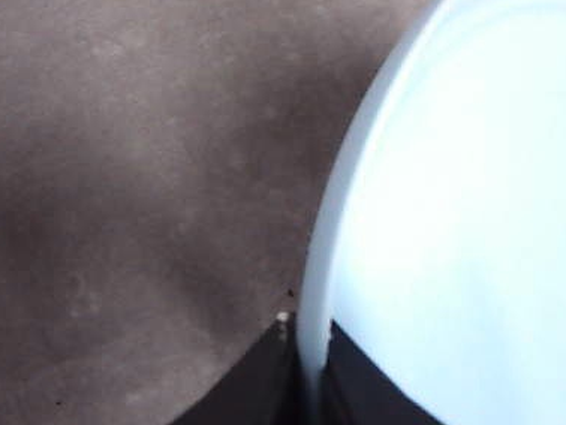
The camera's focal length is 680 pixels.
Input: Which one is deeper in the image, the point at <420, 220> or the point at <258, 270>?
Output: The point at <258, 270> is further away.
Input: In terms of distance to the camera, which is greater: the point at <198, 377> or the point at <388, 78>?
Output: I'd go with the point at <198, 377>.
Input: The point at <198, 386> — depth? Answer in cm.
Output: Depth: 31.9 centimetres.
